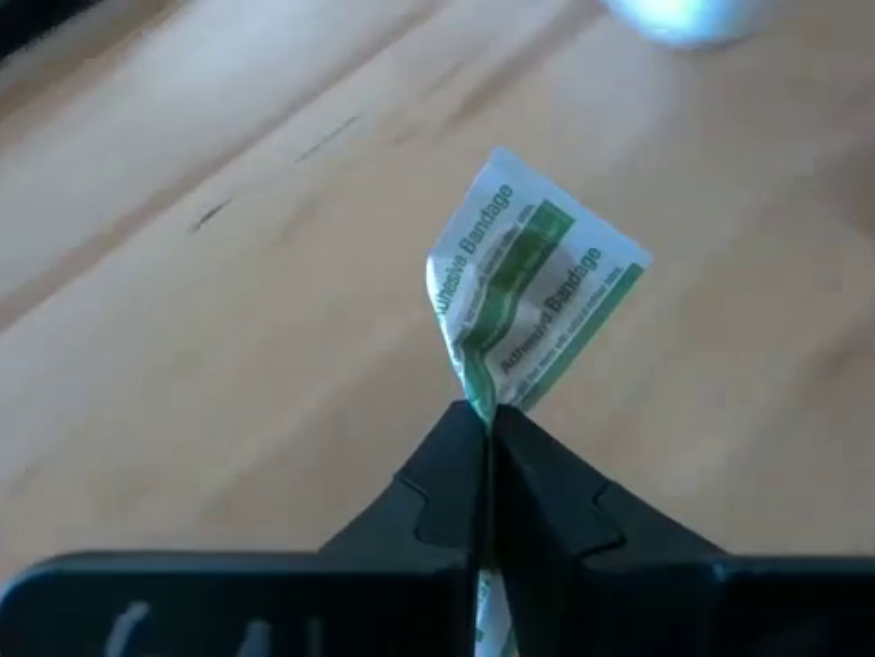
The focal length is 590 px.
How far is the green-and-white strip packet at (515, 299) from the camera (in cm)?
10.7
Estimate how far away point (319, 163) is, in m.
0.19
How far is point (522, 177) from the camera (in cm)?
9.9
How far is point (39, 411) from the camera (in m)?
0.17
